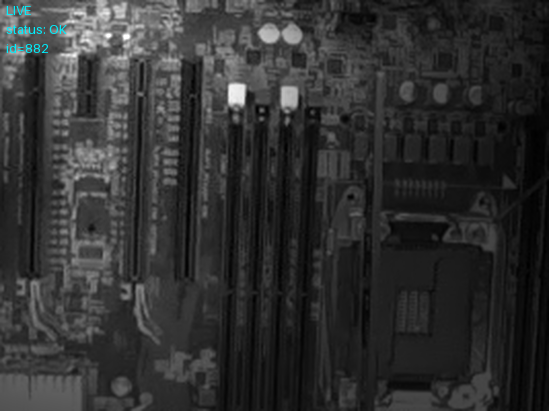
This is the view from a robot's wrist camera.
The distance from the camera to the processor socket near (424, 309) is 343 mm.
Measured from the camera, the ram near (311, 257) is 337 mm away.
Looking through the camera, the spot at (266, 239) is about 337 mm away.
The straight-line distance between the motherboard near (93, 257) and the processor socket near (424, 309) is 140 mm.
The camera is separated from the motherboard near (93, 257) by 336 mm.
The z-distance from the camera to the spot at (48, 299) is 336 mm.
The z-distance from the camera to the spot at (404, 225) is 340 mm.
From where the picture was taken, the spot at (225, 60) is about 334 mm away.
